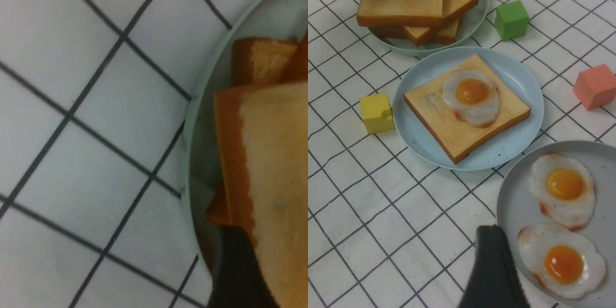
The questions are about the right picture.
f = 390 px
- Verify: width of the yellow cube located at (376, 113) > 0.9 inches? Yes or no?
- Yes
